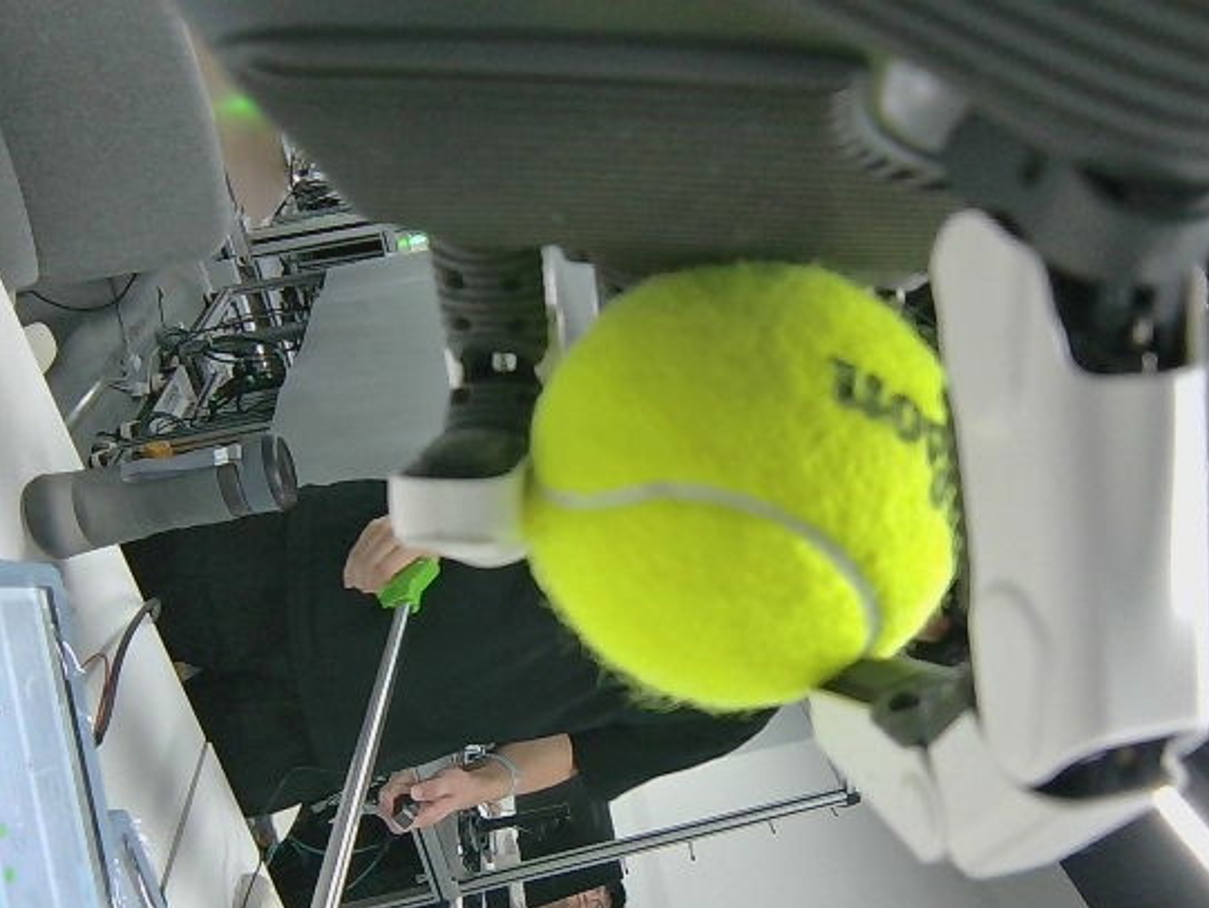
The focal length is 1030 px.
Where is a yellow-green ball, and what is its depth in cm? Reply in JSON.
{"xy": [738, 515], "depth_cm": 10.7}
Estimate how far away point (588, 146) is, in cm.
8.9
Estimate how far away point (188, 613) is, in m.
1.341
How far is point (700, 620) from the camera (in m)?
0.114
